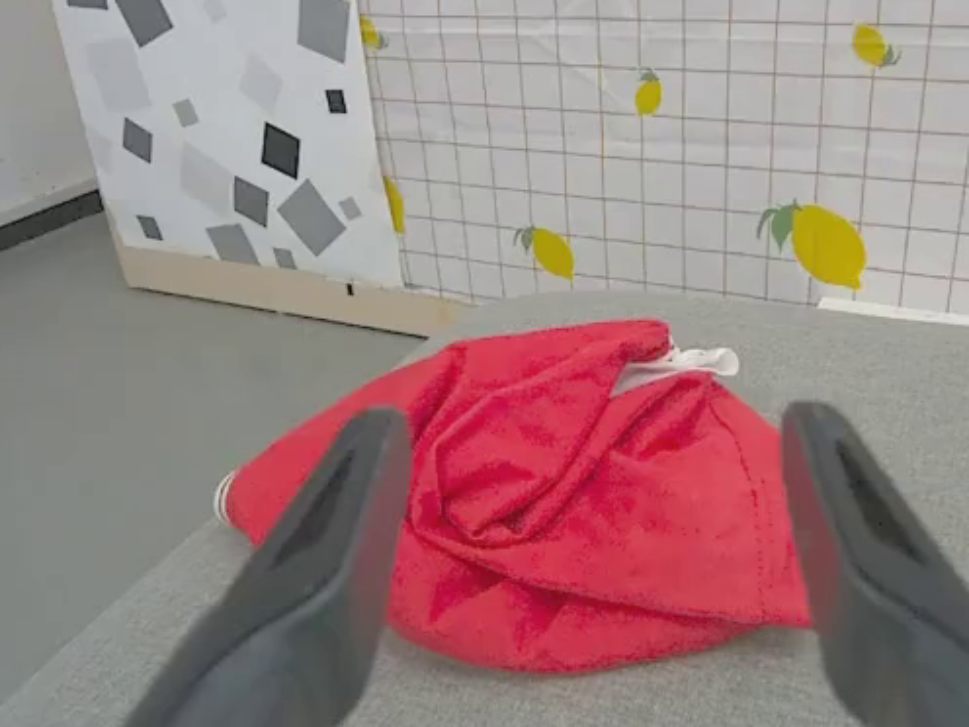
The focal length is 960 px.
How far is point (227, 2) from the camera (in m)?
1.23
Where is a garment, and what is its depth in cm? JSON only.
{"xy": [565, 511], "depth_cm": 33.9}
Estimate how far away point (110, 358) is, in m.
1.42
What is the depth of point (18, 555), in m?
1.03
